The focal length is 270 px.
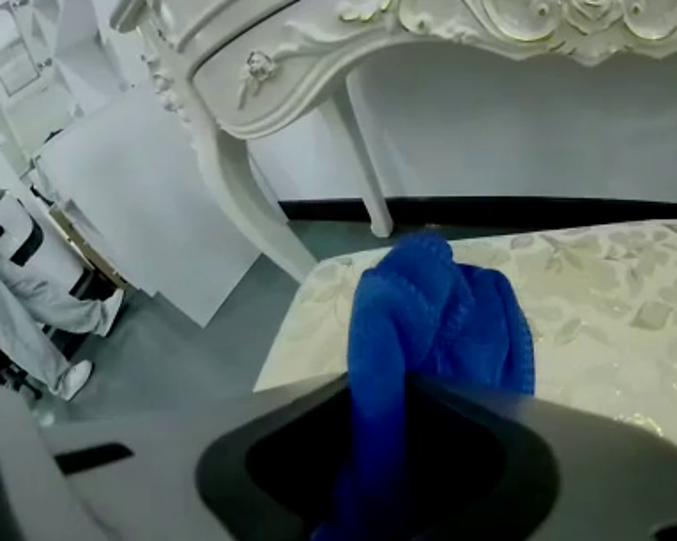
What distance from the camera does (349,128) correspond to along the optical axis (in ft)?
1.984

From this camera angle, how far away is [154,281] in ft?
2.666

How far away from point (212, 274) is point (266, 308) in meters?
0.257

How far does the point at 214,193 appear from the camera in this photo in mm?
411

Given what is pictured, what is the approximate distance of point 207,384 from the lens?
0.827 metres

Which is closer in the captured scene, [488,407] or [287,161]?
[488,407]

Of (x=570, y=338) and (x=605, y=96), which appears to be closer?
(x=570, y=338)

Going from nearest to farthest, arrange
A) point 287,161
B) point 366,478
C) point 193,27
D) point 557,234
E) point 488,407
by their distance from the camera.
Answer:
point 488,407 → point 366,478 → point 557,234 → point 193,27 → point 287,161

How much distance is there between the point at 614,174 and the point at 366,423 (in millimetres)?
757

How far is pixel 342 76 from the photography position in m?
0.194

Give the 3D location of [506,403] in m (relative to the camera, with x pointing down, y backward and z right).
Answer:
(0.043, -0.069, 0.050)

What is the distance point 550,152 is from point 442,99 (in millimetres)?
291

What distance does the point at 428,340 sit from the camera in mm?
101

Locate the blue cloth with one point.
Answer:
[430, 303]

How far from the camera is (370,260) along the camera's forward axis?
0.190 metres

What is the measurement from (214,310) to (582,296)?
3.594 feet

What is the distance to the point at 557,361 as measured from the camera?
0.092 m

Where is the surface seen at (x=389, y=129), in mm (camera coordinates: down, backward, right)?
(-380, -652, 132)
